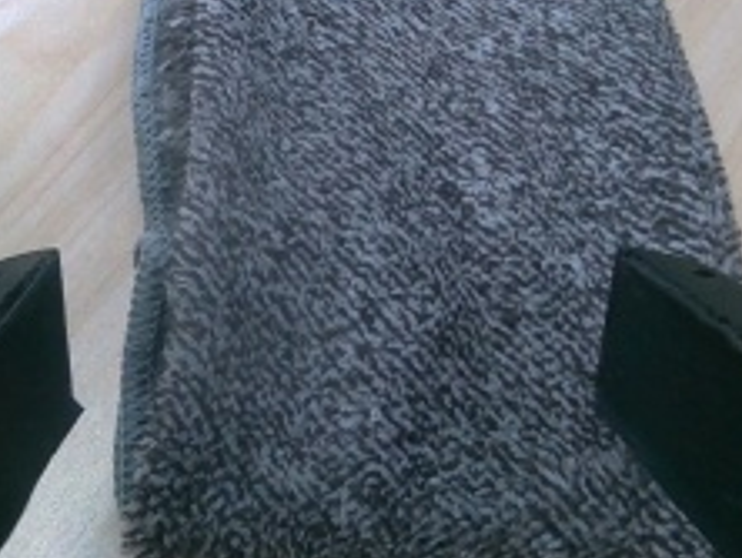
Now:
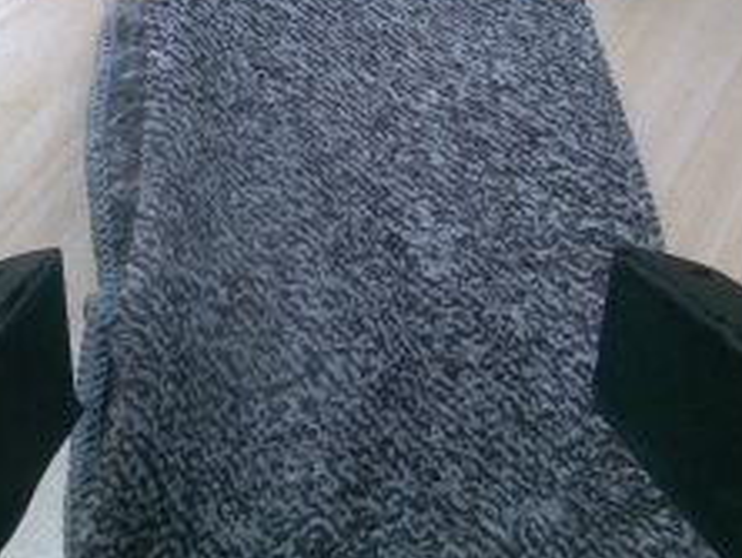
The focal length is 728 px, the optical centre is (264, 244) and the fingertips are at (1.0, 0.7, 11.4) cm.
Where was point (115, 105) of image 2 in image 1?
[162, 52]
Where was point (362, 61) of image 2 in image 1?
[413, 9]
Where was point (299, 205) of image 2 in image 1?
[352, 151]
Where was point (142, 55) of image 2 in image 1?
[189, 1]
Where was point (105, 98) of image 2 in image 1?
[152, 45]
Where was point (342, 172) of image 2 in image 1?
[395, 119]
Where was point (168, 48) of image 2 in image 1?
out of view
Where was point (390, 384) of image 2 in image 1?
[446, 331]
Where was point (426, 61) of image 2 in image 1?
[479, 10]
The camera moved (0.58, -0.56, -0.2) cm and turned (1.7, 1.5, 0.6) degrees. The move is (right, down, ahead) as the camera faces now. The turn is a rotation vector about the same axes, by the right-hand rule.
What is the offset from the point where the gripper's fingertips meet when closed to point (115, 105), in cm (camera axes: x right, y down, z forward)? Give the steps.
Same point in image 1: (162, 52)
Lens distortion: small
With the camera's turn undone = (162, 52) rotated by (-1.7, -1.5, -0.6) degrees = (141, 75)
Shift in y = 75 − 105 = -30 px
Pixels from centre = 75 − 244 = -169 px
Depth = (focal length × move down − pixels from centre × move ahead) ÷ shift = (728 × (-0.56) − (-169) × (-0.2)) ÷ (-30) = (-407.68 − 33.8) ÷ (-30) = -441.48 ÷ (-30) = 14.7 cm
Right of the camera = (x − centre x) × depth ÷ focal length = (115 − 264) × 14.7 ÷ 728 = -3.0 cm
Down from the camera = (y − centre y) × depth ÷ focal length = (105 − 244) × 14.7 ÷ 728 = -2.8 cm
From the fingertips = (right, down, depth) − fingertips = (-3.0, -2.8, 14.7) − (1.0, 0.7, 11.4) = (-4.0, -3.5, 3.3) cm
Is that point where the fingertips would close? no
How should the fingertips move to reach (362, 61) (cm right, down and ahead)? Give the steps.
Same point in image 1: (413, 9)
Lens distortion: small
With the camera's turn undone = (413, 9) rotated by (-1.7, -1.5, -0.6) degrees = (390, 32)
Shift in y = 32 − 61 = -29 px
Pixels from centre = 32 − 244 = -212 px
Depth = (focal length × move down − pixels from centre × move ahead) ÷ shift = (728 × (-0.56) − (-212) × (-0.2)) ÷ (-29) = (-407.68 − 42.4) ÷ (-29) = -450.08 ÷ (-29) = 15.5 cm
Right of the camera = (x − centre x) × depth ÷ focal length = (362 − 264) × 15.5 ÷ 728 = 2.1 cm
Down from the camera = (y − centre y) × depth ÷ focal length = (61 − 244) × 15.5 ÷ 728 = -3.9 cm
From the fingertips = (right, down, depth) − fingertips = (2.1, -3.9, 15.5) − (1.0, 0.7, 11.4) = (1.1, -4.6, 4.1) cm
Is that point where the fingertips would close? no
